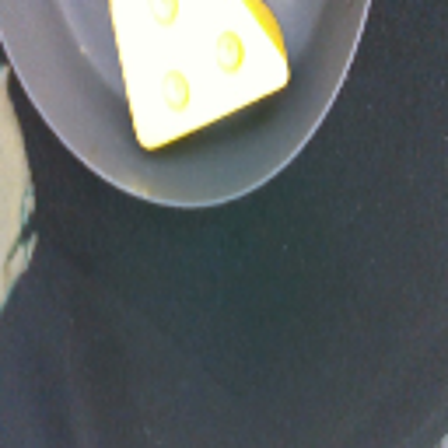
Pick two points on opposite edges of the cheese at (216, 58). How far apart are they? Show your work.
True span ≈ 5.3 cm
Edge pixels: (123, 77), (281, 45)
Span in pixels = √((281 − 123)² + (77 − 45)²) = 161 px
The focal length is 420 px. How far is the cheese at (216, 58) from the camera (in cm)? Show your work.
Distance = focal length × true span / span in pixels = 420 × 5.3 / 161 = 13.8 cm
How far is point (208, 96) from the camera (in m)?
0.145
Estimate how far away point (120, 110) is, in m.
0.159
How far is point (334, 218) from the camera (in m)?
0.179
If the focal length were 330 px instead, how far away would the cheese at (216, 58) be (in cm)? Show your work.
Distance = focal length × true span / span in pixels = 330 × 5.3 / 161 = 10.9 cm
